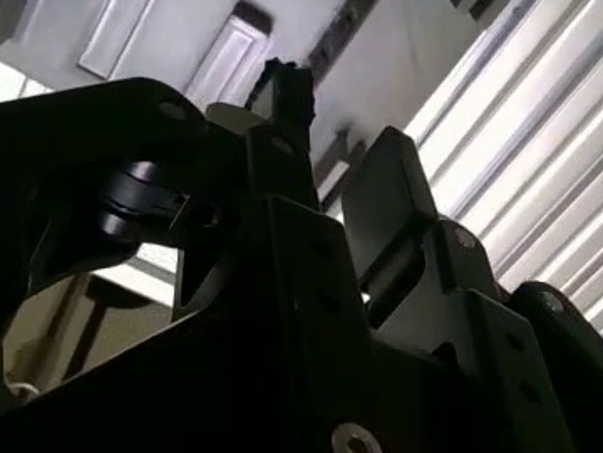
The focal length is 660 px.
Let me know whether the point at (138,223) is farther from the camera than 6 cm. Format: JSON
Answer: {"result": true}
How far from the camera would you say the point at (304,346) is? [cm] Format: JSON
Answer: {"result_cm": 7.3}
dist the point at (427,344) to the point at (138,223)? [cm] Format: JSON
Answer: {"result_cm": 4.8}
How far away from the viewer does the point at (156,89) sit? [cm] Format: JSON
Answer: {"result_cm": 10.7}
In three-dimensional space, how far apart are the point at (304,346) and the point at (501,192)? [cm] Format: JSON
Answer: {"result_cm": 25.9}
I want the one farther from the camera, the point at (427,344) or the point at (501,192). Format: JSON
Answer: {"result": "point at (501,192)"}
Work out how far the point at (342,267) is from the point at (156,89). [cm] Format: JSON
Answer: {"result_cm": 4.4}
